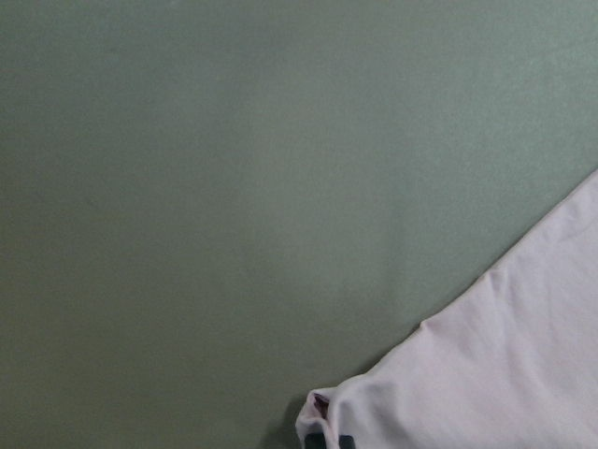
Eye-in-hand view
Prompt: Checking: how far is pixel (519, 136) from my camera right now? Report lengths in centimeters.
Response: It's roughly 23.3 centimeters from the lens.

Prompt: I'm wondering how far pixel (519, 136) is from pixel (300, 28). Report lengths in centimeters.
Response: About 13.2 centimeters apart.

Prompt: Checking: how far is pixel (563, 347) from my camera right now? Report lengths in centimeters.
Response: I'd say 20.7 centimeters.

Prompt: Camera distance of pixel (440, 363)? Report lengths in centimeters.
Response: 19.8 centimeters.

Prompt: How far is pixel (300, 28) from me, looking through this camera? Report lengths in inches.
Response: Estimated at 9.4 inches.

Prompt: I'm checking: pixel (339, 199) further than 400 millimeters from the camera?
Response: no

